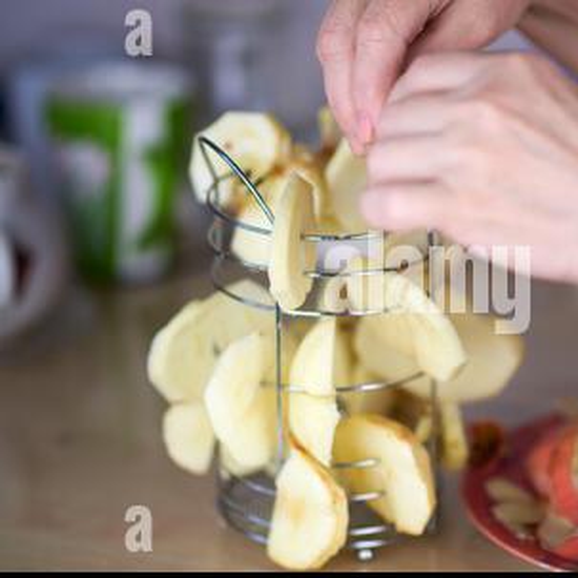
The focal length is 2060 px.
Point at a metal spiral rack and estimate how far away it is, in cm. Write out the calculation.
Location: (262, 485)
Edge pixels: (212, 142), (357, 557)
Apparent size = √((357 − 212)² + (557 − 142)²) = 440 px
Real size ≈ 16.5 cm
Depth = focal length × real size / apparent size = 2060 × 16.5 / 440 = 77.2 cm
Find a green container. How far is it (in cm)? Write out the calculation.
Location: (121, 165)
Edge pixels: (117, 61), (123, 283)
Apparent size = √((123 − 117)² + (283 − 61)²) = 222 px
Real size ≈ 10.9 cm
Depth = focal length × real size / apparent size = 2060 × 10.9 / 222 = 101.1 cm
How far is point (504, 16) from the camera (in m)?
0.752
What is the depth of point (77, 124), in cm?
100.4
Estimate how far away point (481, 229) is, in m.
0.664
